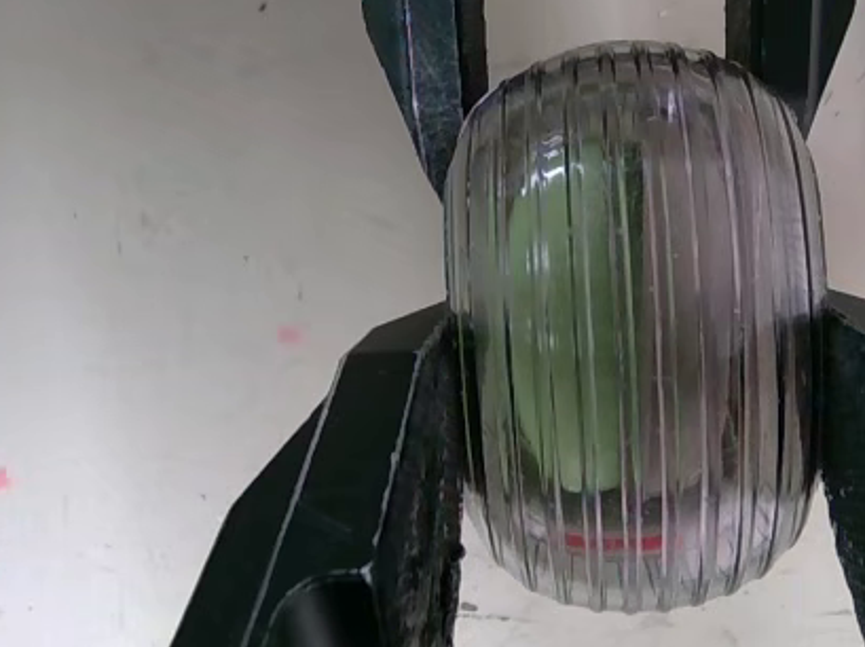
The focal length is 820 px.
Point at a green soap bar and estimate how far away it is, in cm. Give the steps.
Position in the image: (569, 318)
Edges: (565, 168), (571, 489)
Size in pixels = sqrt((571 - 565)**2 + (489 - 168)**2) = 321 px
Real size ~ 3.4 cm
Depth = focal length * real size / size in pixels = 820 * 3.4 / 321 = 8.7 cm
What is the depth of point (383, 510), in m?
0.064
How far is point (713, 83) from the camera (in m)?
0.093
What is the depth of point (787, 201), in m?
0.090
